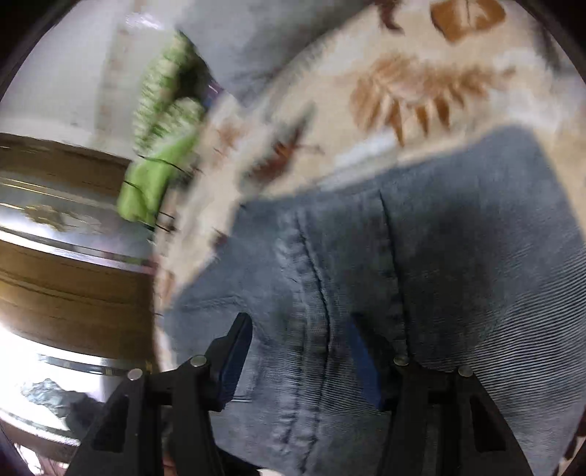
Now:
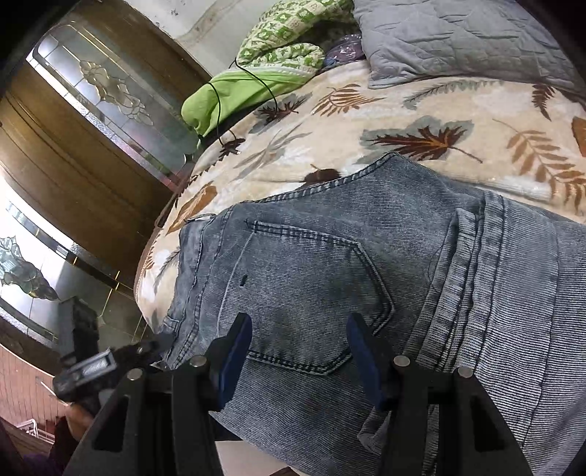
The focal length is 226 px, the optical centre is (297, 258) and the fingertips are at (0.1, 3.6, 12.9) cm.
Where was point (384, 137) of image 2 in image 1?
[252, 172]
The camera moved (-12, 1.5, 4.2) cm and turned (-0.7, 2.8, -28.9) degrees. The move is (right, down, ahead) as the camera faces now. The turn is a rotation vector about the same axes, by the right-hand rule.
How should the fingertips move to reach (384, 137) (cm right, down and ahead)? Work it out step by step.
Match in image 1: (252, 172)
Lens distortion: too large to triangulate
Depth by eye ≈ 23.9 cm
Right of the camera ≈ 11.0 cm
Down from the camera ≈ -15.4 cm
Offset = (right, down, depth) - fingertips = (11.0, -15.4, 23.9) - (0.1, 3.6, 12.9) = (10.9, -19.0, 11.0) cm
Between the fingers? no
